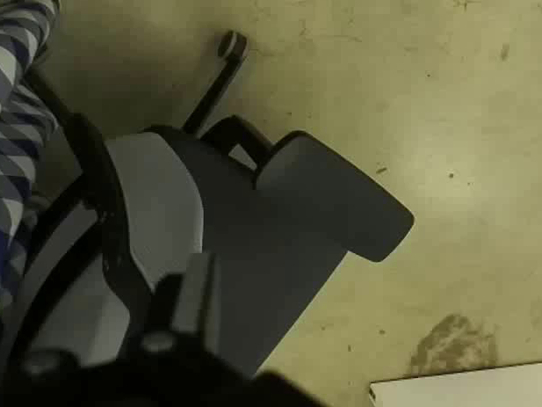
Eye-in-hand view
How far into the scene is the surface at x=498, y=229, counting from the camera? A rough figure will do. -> I'd say 161 centimeters.
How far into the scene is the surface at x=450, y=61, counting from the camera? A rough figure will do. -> I'd say 138 centimeters.
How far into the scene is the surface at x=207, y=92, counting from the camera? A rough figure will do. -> I'd say 124 centimeters.
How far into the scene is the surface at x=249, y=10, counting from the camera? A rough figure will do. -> I'd say 123 centimeters.
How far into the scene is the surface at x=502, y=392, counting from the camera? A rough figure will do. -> I'd say 179 centimeters.
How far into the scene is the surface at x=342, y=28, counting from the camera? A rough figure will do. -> I'd say 129 centimeters.
